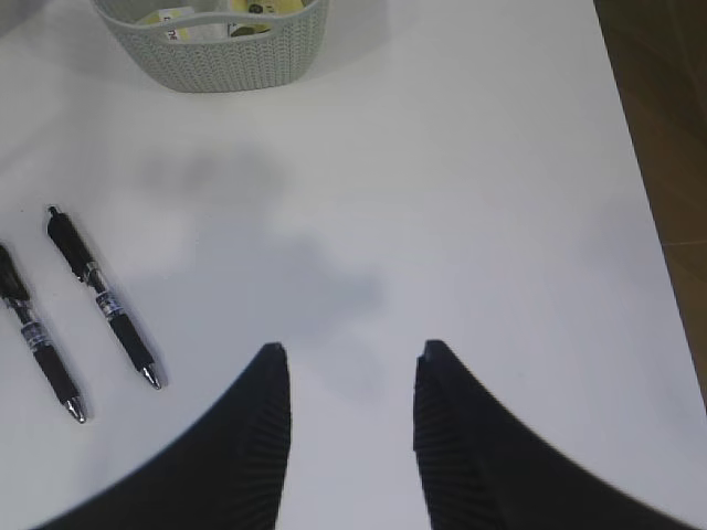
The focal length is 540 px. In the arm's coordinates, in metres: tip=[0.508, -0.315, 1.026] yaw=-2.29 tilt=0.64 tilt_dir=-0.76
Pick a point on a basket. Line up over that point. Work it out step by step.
Basket: at (211, 66)
Where the gripper would land: (333, 359)
Error right in the picture ~ -0.082 m
Error up in the picture ~ 0.194 m
Picture right, in the arm's axes = (cos(yaw), sin(yaw)) = (cos(-2.29), sin(-2.29)) = (-0.659, -0.752)
Picture up, in the arm's axes = (-sin(yaw), cos(yaw)) = (0.752, -0.659)
Move = error right * picture right + error up * picture up = -0.082 * (-0.659, -0.752) + 0.194 * (0.752, -0.659) = (0.200, -0.066) m
Goal = tip + move = (0.508, -0.315) + (0.200, -0.066) = (0.708, -0.381) m
Length of the move = sqrt(0.200**2 + (-0.066)**2) = 0.211 m
Lined up already (within 0.02 m)? 0.211 >= 0.02, so no
